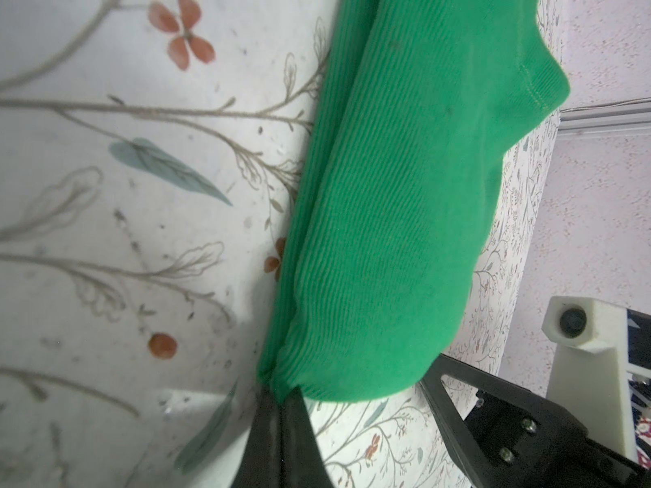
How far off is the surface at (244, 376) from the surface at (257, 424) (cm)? 1.9
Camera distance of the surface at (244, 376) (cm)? 8.5
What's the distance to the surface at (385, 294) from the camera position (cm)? 11.1
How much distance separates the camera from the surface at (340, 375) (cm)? 10.4
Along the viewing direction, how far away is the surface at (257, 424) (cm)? 6.9
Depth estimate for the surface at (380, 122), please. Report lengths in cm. 9.6
